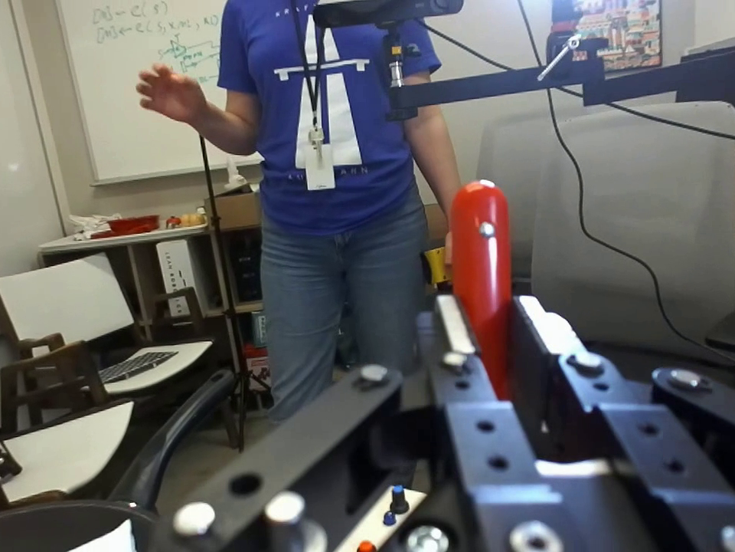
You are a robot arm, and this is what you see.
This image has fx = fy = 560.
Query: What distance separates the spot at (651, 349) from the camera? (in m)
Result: I'd say 1.341 meters.
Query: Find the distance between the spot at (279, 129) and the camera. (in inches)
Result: It's 41.8 inches away.
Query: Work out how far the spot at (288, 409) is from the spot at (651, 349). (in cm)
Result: They're about 87.1 centimeters apart.
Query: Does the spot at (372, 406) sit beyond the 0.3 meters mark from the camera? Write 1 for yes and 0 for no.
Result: 0
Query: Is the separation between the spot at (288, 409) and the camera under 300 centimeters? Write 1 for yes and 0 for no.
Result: 1
